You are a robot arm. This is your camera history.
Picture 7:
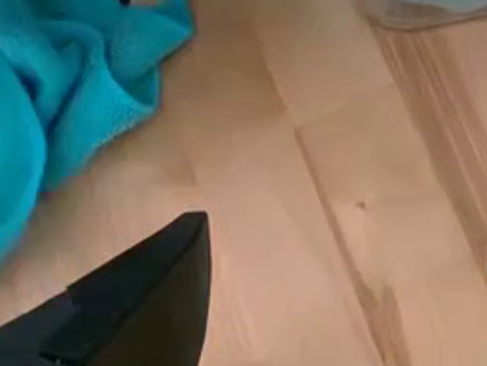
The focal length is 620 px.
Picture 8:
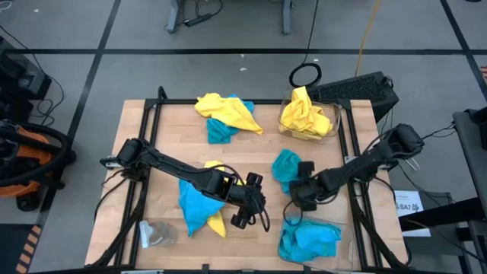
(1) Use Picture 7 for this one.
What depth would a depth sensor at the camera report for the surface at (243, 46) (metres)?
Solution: roughly 0.273 m
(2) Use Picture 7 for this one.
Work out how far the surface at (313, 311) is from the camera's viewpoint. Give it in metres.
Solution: roughly 0.241 m
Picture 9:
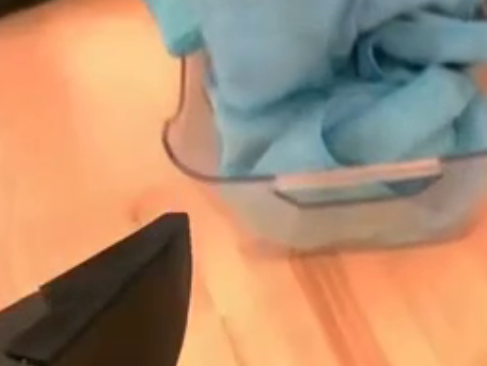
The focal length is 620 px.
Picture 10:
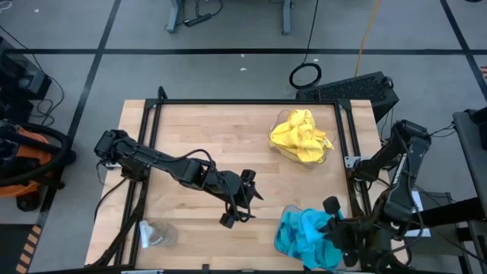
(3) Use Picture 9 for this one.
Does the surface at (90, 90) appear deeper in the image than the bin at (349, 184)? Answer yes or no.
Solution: yes
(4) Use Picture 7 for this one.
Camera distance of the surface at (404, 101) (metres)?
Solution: roughly 0.246 m
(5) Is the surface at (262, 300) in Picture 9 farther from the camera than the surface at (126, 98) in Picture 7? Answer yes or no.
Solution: yes
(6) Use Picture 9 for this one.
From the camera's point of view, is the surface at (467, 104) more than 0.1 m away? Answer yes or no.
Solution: yes
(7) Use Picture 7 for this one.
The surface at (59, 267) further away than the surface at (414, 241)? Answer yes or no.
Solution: yes
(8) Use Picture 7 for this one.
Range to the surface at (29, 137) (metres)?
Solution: roughly 0.255 m
